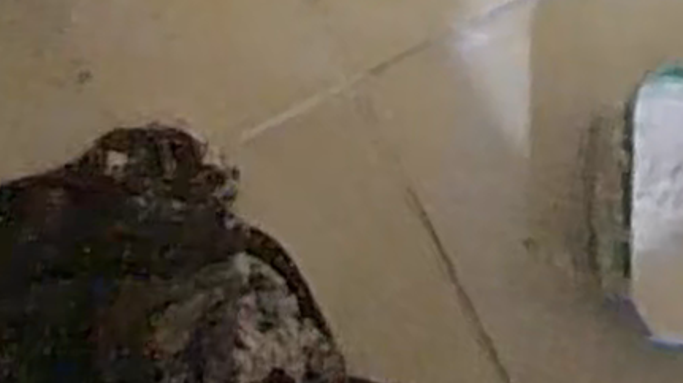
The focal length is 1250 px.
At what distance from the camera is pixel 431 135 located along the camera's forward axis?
70.3cm

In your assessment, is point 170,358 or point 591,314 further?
point 591,314

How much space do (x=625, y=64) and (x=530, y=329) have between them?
15.3cm

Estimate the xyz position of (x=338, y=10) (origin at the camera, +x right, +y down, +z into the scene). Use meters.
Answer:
(-0.002, -0.100, 0.689)

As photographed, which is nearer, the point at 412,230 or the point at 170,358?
the point at 170,358

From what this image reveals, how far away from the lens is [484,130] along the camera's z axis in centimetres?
70.4

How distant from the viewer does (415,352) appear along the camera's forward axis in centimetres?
69.4

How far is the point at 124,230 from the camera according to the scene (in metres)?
0.64

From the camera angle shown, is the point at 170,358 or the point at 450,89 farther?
the point at 450,89

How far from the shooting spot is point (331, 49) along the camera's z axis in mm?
692

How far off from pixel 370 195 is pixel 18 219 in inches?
7.64

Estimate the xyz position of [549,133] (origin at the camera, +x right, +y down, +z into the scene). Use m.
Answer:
(0.113, -0.032, 0.702)

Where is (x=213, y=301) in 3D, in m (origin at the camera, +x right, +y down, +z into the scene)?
(-0.065, 0.056, 0.626)

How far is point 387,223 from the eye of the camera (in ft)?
2.29

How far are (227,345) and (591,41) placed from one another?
10.26 inches

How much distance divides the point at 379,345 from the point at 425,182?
0.09m

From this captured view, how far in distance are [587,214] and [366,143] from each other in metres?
0.13

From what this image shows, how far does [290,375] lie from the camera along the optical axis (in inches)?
25.01

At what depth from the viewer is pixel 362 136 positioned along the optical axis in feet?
2.29

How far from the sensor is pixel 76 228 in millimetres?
640
